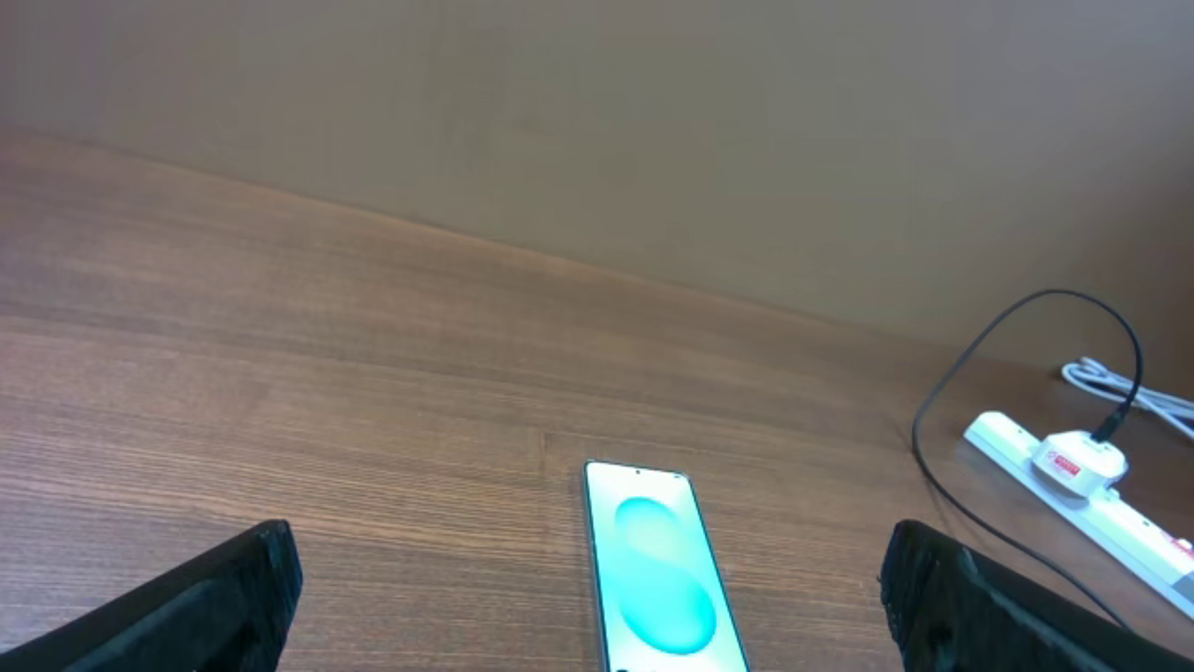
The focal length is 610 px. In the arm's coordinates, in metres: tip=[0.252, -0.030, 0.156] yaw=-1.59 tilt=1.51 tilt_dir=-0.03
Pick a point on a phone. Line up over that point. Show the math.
Phone: pixel (665, 616)
Spot straight below the gripper: below the image
Gap right in the image ≈ 0.085 m
Gap up in the image ≈ 0.117 m
Image right, in the arm's axes = (cos(yaw), sin(yaw)) = (cos(-1.59), sin(-1.59)) = (-0.019, -1.000)
Image up, in the arm's axes = (-sin(yaw), cos(yaw)) = (1.000, -0.019)
Move = gap right × image right + gap up × image up = 0.085 × (-0.019, -1.000) + 0.117 × (1.000, -0.019) = (0.115, -0.087) m
Goal = tip + move = (0.252, -0.030) + (0.115, -0.087) = (0.367, -0.117) m
Distance to move = √(0.115² + (-0.087)²) = 0.144 m
Already lined up (within 0.02 m)? 0.144 ≥ 0.02, so no
